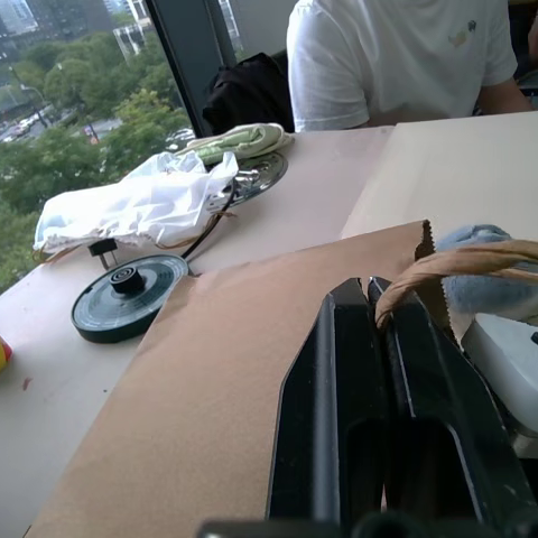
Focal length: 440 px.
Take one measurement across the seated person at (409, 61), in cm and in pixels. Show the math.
True span ≈ 43.5 cm
Opposite edges: (289, 66), (515, 57)
Span in the image = √((515 − 289)² + (66 − 57)²) = 226 px
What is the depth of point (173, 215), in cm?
49.7
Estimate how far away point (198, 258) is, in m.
0.468
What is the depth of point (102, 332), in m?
0.376
